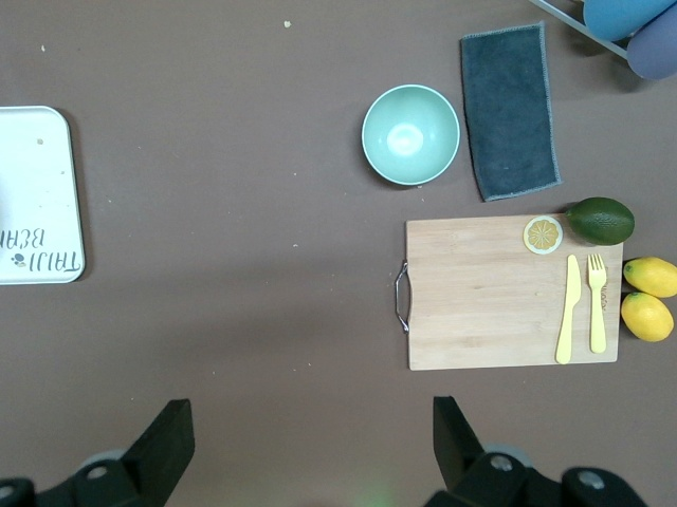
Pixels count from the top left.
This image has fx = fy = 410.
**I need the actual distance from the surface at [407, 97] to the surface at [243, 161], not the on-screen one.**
10.0 inches or so.

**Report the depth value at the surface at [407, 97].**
It's 22.3 inches away.

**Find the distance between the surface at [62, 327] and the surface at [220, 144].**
About 15.3 inches.

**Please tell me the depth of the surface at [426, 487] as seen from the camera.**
I'd estimate 26.9 inches.

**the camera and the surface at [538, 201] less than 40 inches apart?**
yes

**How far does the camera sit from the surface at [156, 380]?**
Maybe 26.0 inches.

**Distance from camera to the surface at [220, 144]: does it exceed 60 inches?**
no

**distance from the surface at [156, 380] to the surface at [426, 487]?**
Best guess: 19.0 inches.

